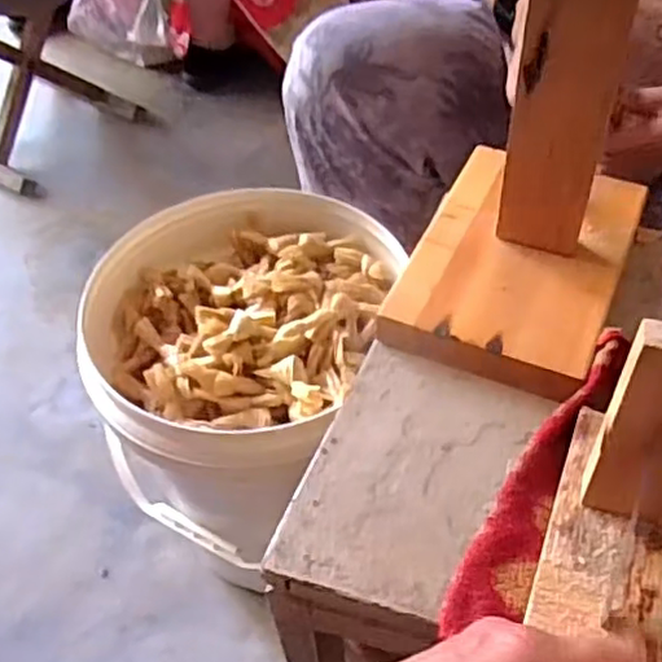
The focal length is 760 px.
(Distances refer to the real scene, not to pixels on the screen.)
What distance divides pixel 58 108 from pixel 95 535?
3.026 ft

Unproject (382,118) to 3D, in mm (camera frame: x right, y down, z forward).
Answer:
(58, -226, 826)

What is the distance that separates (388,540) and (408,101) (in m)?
0.546

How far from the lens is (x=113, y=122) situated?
1523mm

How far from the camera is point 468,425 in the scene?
0.461m

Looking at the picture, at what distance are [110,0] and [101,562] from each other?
1104mm

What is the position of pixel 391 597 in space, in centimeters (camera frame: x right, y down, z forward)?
(3.2, 14.0, 38.7)

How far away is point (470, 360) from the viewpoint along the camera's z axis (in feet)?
1.554

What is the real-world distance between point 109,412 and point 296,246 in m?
0.238

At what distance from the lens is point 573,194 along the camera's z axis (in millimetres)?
486

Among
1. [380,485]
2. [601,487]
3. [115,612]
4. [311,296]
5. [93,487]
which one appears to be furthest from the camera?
[93,487]

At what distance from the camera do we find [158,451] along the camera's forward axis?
615mm

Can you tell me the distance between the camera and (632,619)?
13.60 inches

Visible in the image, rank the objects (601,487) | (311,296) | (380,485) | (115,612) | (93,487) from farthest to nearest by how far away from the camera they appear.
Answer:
(93,487)
(115,612)
(311,296)
(380,485)
(601,487)

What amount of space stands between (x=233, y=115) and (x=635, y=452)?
4.330 ft

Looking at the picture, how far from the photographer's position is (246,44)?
1.594 metres

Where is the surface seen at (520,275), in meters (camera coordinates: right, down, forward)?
(0.130, -0.038, 0.509)

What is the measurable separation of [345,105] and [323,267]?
0.189 metres

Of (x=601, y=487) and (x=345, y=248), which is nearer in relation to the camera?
(x=601, y=487)

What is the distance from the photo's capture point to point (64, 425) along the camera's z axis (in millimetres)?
1059

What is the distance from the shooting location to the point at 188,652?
836mm

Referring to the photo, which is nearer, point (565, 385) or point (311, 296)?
point (565, 385)

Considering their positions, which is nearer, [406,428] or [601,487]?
[601,487]
